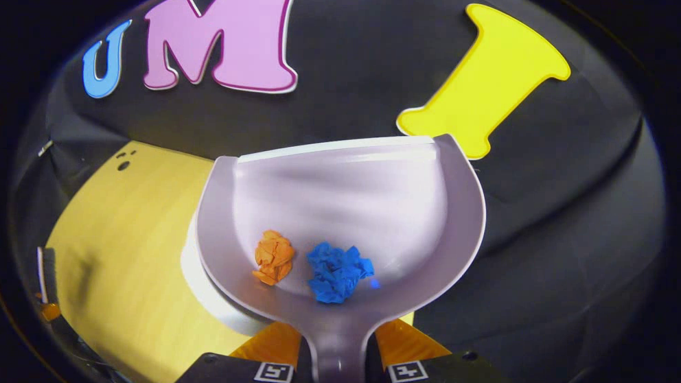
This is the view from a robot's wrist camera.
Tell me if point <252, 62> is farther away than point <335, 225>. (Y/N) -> Y
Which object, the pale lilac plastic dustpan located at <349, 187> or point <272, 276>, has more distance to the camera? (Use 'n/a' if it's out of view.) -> the pale lilac plastic dustpan located at <349, 187>
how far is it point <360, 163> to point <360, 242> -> 0.065 meters
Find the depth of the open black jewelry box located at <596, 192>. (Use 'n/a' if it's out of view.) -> n/a
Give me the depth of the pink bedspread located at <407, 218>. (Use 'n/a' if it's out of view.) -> n/a
